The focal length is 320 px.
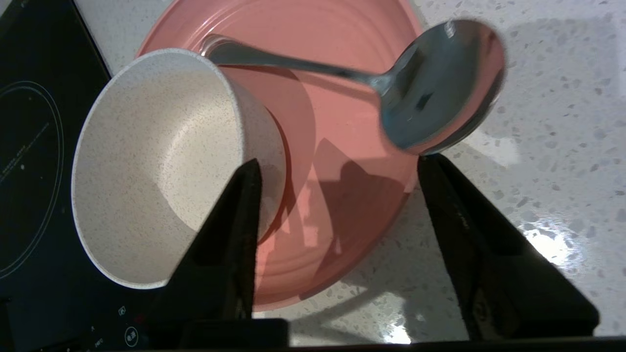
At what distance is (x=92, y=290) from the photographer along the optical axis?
0.855ft

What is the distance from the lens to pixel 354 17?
194mm

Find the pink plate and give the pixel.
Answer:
(342, 147)

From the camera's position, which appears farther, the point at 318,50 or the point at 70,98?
the point at 70,98

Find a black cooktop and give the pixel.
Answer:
(38, 147)

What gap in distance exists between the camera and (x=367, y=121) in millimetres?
188

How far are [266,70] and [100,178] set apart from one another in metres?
0.132

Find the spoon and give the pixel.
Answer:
(430, 92)

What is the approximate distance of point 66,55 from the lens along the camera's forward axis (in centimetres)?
33.3

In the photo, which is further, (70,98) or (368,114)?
(70,98)

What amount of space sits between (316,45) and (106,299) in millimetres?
248

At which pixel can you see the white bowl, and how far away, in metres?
[156,165], 0.239 metres

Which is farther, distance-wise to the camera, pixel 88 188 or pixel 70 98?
pixel 70 98

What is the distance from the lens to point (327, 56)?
20.3 cm

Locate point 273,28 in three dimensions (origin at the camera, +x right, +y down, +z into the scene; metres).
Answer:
(-0.024, -0.107, 0.223)

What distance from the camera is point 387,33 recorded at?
7.11 inches

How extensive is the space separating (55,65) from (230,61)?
24.5cm

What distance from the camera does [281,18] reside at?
221 millimetres

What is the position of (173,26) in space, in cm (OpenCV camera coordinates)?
(-10.5, -12.0, 24.7)

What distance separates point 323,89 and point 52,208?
0.286m

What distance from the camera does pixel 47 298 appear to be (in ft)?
0.944
